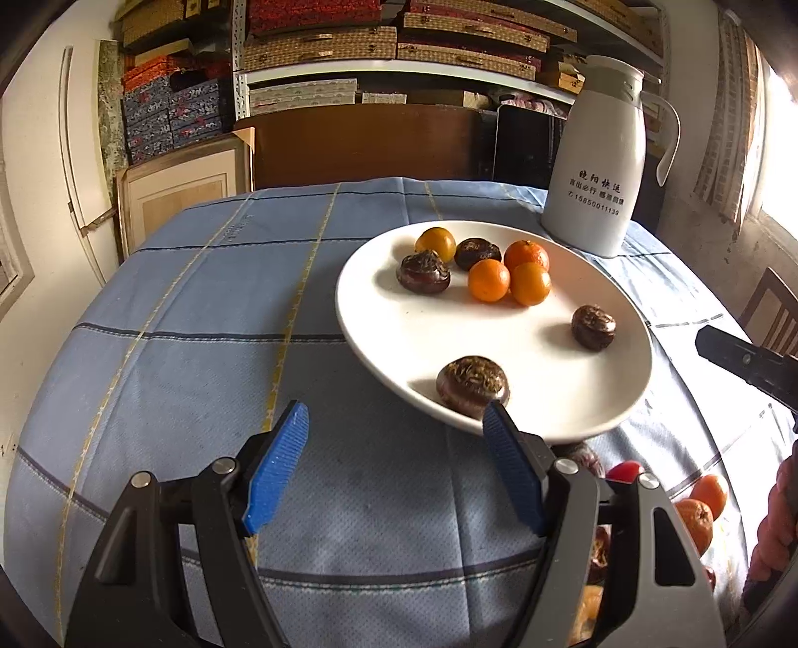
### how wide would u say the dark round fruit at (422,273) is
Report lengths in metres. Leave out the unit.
0.041

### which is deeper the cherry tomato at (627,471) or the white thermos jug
white thermos jug

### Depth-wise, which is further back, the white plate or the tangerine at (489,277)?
tangerine

